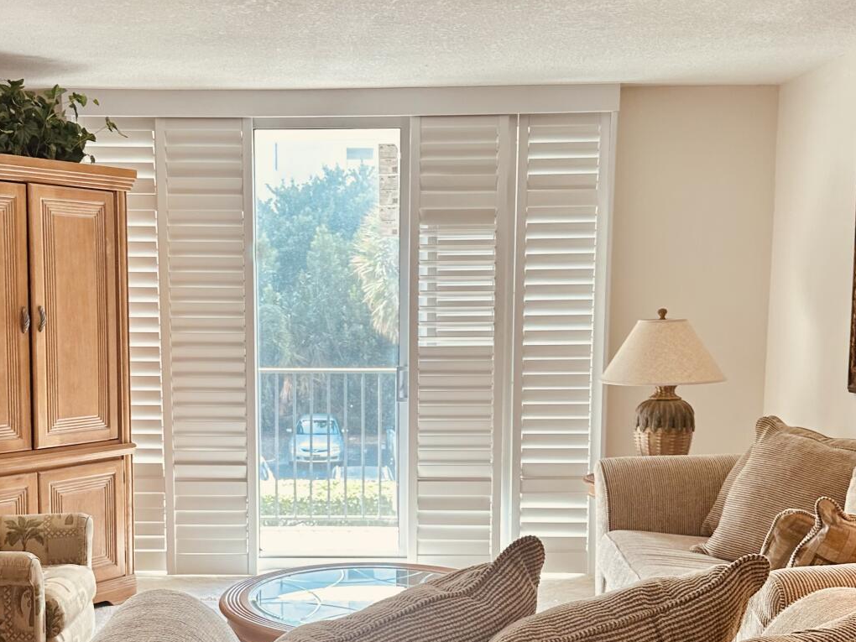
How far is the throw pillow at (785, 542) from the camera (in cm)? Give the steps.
Edge pixels: (809, 511), (770, 568)
Actual span ≈ 17.8 cm
Span in pixels = √((809 − 770)² + (568 − 511)²) = 69 px
Focal length ≈ 1170 px
Depth = focal length × actual span ÷ span in pixels = 1170 × 17.8 ÷ 69 = 301.8 cm
